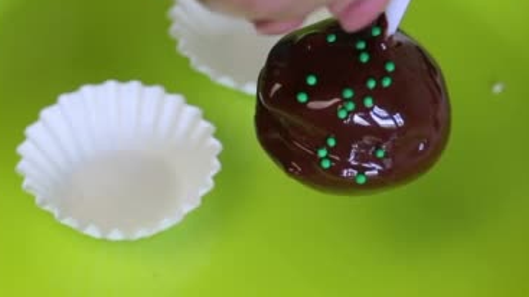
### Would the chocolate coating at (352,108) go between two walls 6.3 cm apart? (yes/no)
yes

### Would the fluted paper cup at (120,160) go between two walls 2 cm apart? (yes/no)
no

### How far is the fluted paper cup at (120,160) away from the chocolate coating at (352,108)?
roughly 6.9 cm

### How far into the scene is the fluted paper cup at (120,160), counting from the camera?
roughly 36.4 cm

